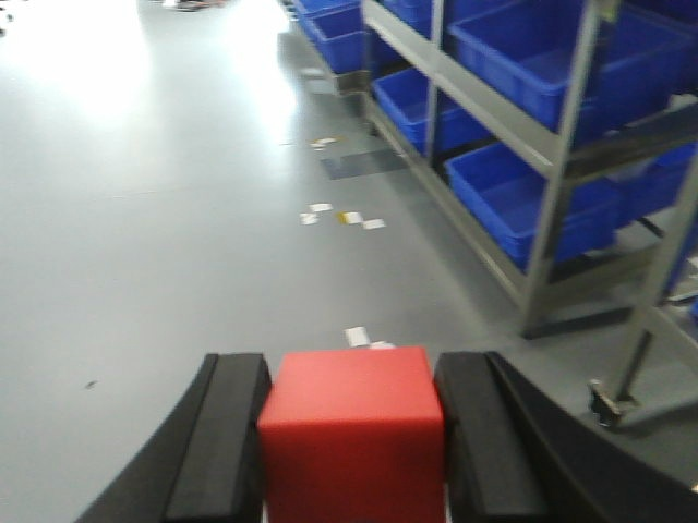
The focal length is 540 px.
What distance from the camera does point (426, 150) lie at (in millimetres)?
1852

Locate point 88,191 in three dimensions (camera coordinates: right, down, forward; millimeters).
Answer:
(-986, -195, 2062)

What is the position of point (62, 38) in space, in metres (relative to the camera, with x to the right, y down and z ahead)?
(-1.836, -1.310, 3.493)

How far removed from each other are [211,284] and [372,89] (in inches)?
45.42

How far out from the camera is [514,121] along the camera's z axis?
1300 mm

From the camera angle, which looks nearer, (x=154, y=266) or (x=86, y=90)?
(x=154, y=266)

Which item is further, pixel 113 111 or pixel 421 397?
pixel 113 111

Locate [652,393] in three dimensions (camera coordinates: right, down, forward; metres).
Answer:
(0.739, 0.370, 1.322)

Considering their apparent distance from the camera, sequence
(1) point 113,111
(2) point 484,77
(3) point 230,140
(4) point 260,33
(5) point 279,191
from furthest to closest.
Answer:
(4) point 260,33 → (1) point 113,111 → (3) point 230,140 → (5) point 279,191 → (2) point 484,77

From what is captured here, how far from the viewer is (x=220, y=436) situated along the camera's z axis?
0.09 meters

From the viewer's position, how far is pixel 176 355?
4.685 ft

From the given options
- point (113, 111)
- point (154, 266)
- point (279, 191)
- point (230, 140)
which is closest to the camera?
point (154, 266)

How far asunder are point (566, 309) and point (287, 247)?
0.88 m

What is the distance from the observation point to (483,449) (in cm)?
8.4

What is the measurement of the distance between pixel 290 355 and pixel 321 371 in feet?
0.04

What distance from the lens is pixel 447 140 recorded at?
1.91 m

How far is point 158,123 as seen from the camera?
2.53 metres

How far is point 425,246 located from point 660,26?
88.5cm

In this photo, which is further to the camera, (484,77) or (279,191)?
(279,191)

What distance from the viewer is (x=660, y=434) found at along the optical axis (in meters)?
1.24

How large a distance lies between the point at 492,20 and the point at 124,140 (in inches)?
65.40

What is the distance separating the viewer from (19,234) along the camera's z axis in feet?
6.04

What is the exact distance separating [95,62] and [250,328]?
241.3 cm
